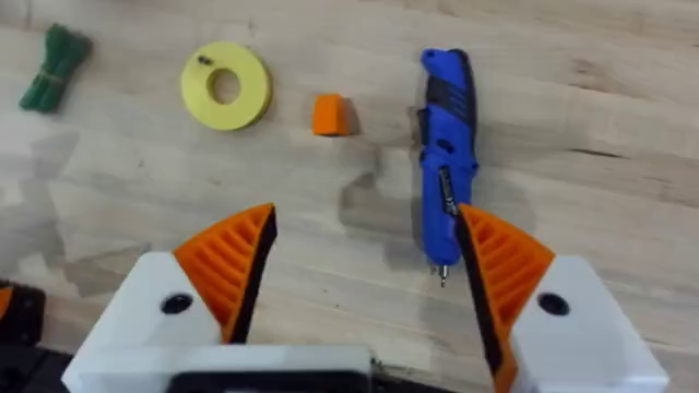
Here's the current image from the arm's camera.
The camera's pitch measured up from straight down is 9°.
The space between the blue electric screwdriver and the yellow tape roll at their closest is 149 millimetres.
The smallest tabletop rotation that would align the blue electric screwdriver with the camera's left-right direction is 87°.
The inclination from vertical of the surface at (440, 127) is 73°.
